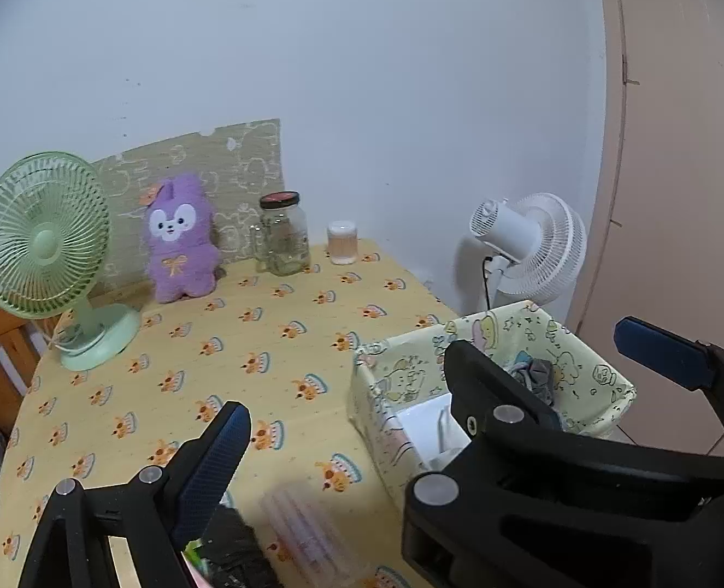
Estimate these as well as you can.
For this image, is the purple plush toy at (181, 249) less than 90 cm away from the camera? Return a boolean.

true

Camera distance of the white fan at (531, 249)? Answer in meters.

about 0.700 m

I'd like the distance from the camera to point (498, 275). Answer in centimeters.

about 75.7 cm

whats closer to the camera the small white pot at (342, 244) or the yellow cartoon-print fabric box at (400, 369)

the yellow cartoon-print fabric box

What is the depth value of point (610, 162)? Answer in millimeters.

about 847 mm

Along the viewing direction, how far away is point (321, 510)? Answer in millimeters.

about 233 mm

